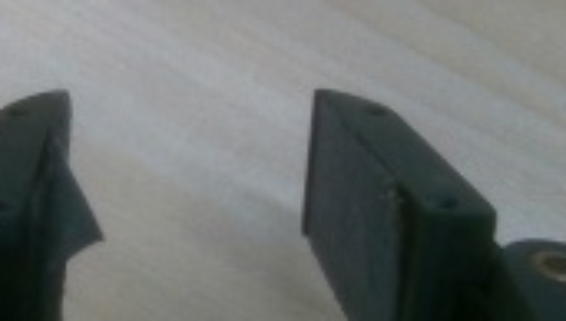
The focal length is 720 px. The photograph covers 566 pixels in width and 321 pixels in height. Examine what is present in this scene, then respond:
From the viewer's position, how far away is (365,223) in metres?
0.089

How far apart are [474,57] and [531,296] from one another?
8.6cm

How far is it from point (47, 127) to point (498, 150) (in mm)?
90

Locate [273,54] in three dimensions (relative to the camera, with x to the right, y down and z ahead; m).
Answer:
(-0.002, -0.022, 0.147)

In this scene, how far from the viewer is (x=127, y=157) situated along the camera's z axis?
0.460ft

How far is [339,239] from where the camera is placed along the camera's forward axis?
0.097m

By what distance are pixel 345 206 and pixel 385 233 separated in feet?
0.040

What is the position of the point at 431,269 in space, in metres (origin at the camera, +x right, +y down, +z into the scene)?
(0.014, 0.011, 0.079)

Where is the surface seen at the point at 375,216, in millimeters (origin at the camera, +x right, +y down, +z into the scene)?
(10, 6, 86)

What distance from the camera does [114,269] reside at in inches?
5.33

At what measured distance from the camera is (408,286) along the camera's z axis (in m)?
0.079

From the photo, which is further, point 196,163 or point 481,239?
point 196,163

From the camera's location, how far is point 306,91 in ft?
0.479

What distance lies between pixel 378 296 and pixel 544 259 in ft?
0.057

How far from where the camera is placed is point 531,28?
6.00 inches

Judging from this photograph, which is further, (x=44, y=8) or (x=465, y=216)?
(x=44, y=8)

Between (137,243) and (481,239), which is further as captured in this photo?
(137,243)

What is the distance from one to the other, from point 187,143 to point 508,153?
0.060 metres

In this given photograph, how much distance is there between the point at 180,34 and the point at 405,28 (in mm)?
45

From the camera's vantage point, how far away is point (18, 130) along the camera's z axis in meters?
0.088

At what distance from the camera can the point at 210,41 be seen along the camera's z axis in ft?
0.481
